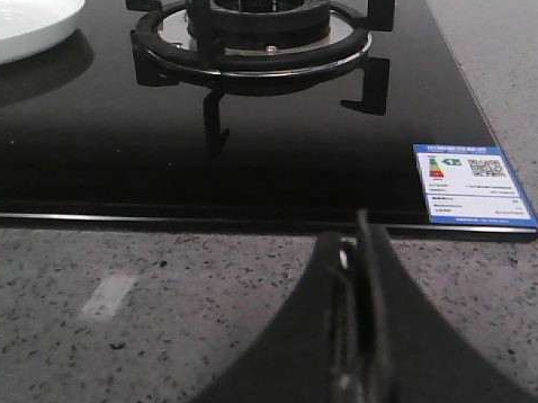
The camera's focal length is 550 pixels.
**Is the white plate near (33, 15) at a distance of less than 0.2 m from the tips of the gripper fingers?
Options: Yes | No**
No

